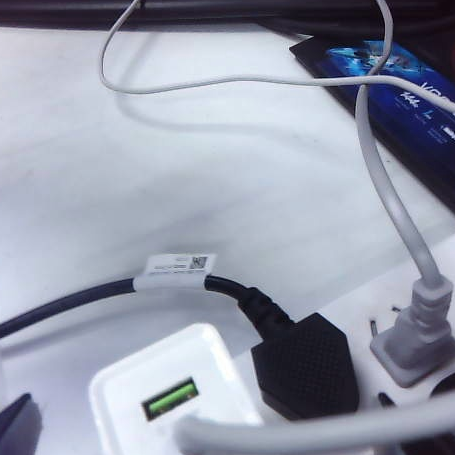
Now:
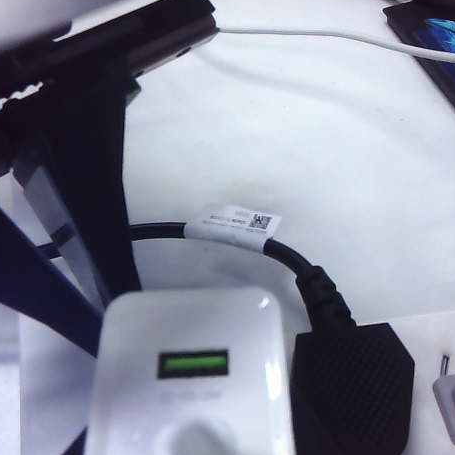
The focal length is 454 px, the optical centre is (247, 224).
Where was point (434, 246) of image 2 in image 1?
[353, 243]
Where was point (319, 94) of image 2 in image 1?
[243, 130]
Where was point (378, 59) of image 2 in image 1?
[291, 91]
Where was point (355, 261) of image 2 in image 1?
[287, 268]
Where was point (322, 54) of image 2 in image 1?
[243, 95]
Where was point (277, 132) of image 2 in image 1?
[210, 169]
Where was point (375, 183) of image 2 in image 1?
[298, 198]
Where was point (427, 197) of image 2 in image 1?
[344, 202]
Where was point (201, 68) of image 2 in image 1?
[139, 126]
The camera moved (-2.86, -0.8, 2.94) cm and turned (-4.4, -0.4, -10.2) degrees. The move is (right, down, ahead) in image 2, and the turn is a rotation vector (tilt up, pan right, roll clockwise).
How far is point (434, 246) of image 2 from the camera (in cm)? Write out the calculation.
In image 1: (353, 243)
Lens distortion: small
Corrected for the turn = (353, 243) rotated by (4.4, 0.4, 10.2) degrees = (354, 227)
Parallax in x = 354 - 434 = -80 px
Pixels from centre = 354 - 247 = 107 px
Depth = (focal length * move right - pixels from centre * move ahead) / parallax = (454 * (-2.86) - 107 * 2.94) / (-80) = (-1298.44 - 314.58) / (-80) = -1613.02 / (-80) = 20.2 cm
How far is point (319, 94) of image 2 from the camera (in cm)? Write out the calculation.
In image 1: (243, 130)
Lens distortion: small
Corrected for the turn = (243, 130) rotated by (4.4, 0.4, 10.2) degrees = (266, 94)
Parallax in x = 266 - 319 = -53 px
Pixels from centre = 266 - 247 = 19 px
Depth = (focal length * move right - pixels from centre * move ahead) / parallax = (454 * (-2.86) - 19 * 2.94) / (-53) = (-1298.44 - 55.86) / (-53) = -1354.3 / (-53) = 25.6 cm
